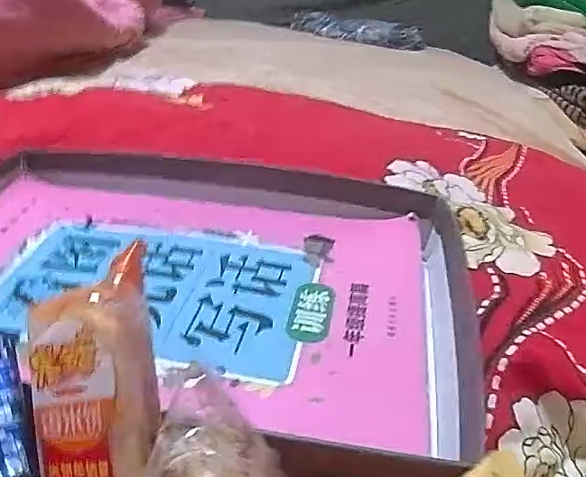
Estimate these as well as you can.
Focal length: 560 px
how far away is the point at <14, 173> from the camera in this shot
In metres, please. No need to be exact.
0.37

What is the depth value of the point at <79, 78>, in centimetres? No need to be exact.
88

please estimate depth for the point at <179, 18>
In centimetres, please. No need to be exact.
187

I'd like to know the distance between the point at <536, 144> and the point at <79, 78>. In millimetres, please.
725

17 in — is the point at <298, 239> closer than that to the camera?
yep

